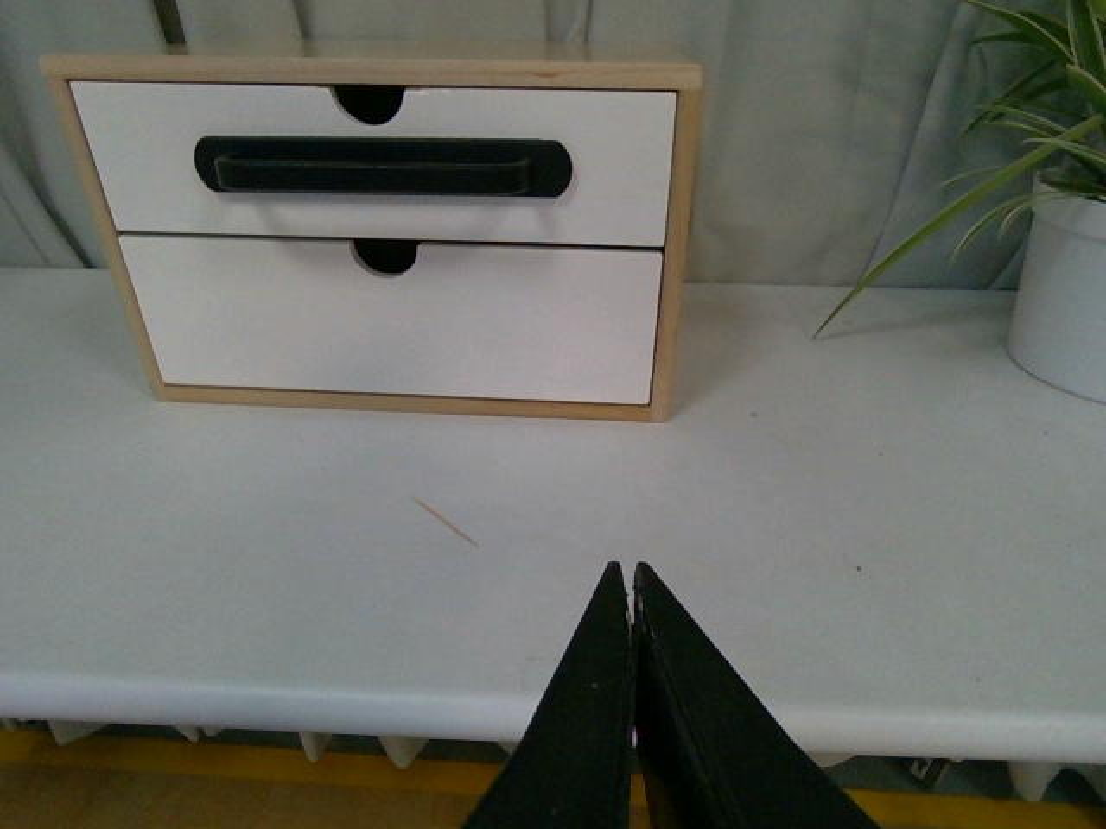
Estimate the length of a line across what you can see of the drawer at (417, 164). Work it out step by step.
Actual span ≈ 31.7 cm
Endpoints: (94, 159), (670, 168)
Span in the image = sqrt((670 - 94)^2 + (168 - 159)^2) = 576 px
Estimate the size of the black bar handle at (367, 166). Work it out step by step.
Actual span ≈ 20.2 cm
Endpoints: (196, 165), (571, 168)
Span in the image = sqrt((571 - 196)^2 + (168 - 165)^2) = 375 px
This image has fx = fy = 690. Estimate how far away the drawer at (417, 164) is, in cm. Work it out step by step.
Depth = focal length * actual span / span in the image = 690 * 31.7 / 576 = 38.0 cm
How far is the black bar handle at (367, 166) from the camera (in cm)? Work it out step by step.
Depth = focal length * actual span / span in the image = 690 * 20.2 / 375 = 37.2 cm
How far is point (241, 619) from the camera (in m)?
0.31
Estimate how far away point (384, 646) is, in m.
0.30
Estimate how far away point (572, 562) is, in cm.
34.0
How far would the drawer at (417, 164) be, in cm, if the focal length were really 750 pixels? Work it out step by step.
Depth = focal length * actual span / span in the image = 750 * 31.7 / 576 = 41.3 cm
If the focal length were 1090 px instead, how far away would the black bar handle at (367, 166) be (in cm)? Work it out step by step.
Depth = focal length * actual span / span in the image = 1090 * 20.2 / 375 = 58.7 cm
